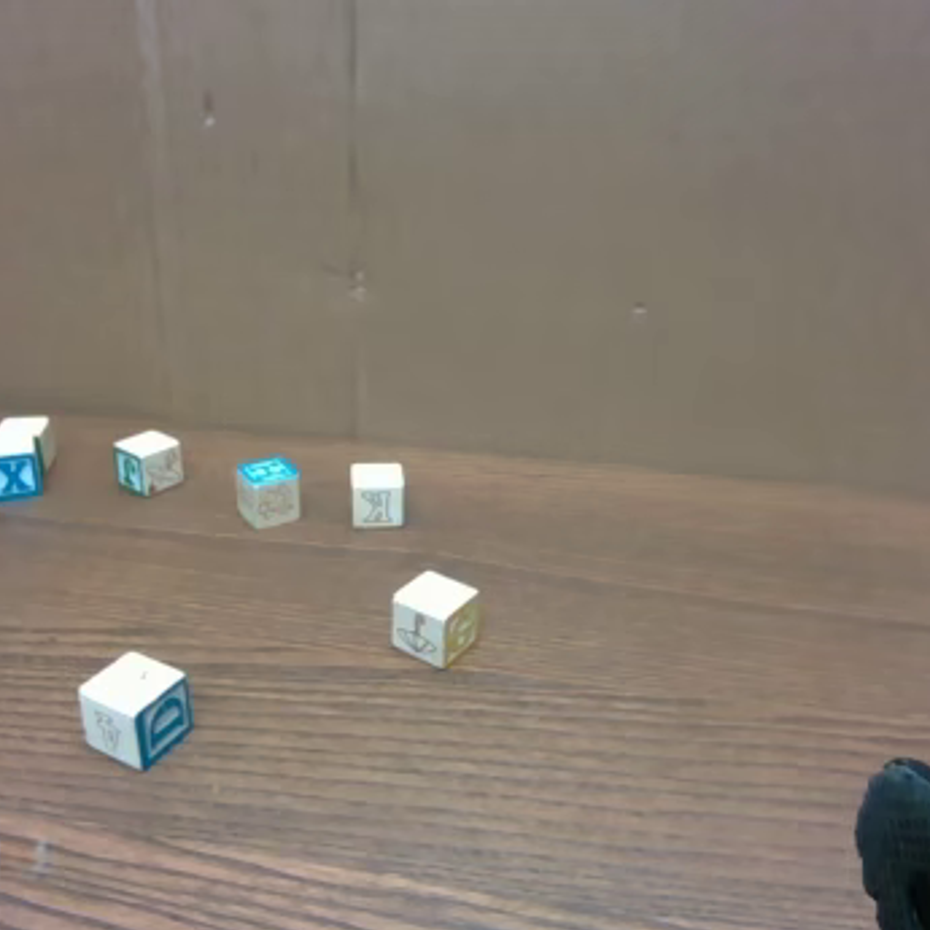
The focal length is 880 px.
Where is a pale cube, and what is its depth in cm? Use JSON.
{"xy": [138, 718], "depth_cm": 33.3}
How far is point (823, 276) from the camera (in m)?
0.551
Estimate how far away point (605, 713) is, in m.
0.383
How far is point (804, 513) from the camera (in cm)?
56.5
